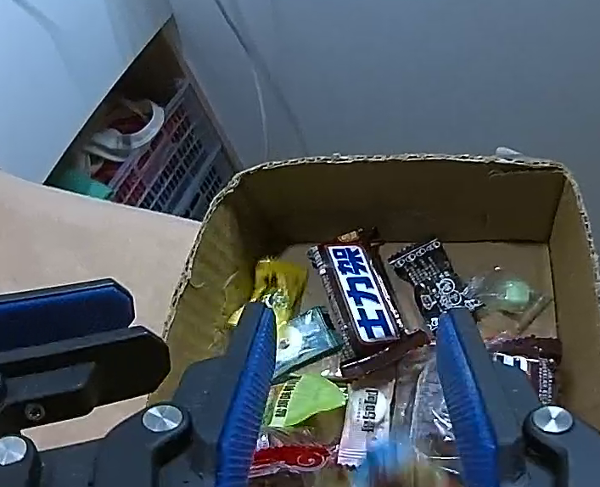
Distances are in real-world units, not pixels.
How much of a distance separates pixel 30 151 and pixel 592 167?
2.481ft

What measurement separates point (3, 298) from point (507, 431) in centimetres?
13.6

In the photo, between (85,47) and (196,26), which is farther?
(196,26)

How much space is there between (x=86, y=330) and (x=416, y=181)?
15.8cm

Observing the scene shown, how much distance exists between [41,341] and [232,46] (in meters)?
0.696

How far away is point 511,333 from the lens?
9.07 inches

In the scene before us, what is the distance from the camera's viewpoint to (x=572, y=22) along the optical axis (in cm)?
48.2

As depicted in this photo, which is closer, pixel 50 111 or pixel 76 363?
pixel 76 363

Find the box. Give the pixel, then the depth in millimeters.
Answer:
(582, 261), 190 millimeters

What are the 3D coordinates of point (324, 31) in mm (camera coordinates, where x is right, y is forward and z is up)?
(30, 655, 280)

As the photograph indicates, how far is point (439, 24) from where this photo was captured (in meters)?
0.568

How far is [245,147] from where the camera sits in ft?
3.218

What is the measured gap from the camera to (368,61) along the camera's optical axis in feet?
2.196

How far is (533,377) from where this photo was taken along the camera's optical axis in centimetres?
19.9

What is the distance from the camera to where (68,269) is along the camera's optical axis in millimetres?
340

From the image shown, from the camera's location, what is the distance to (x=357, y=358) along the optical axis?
0.233 m

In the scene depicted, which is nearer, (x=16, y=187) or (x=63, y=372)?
(x=63, y=372)

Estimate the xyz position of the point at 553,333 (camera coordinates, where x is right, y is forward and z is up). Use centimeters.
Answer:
(11.7, 22.2, -4.4)
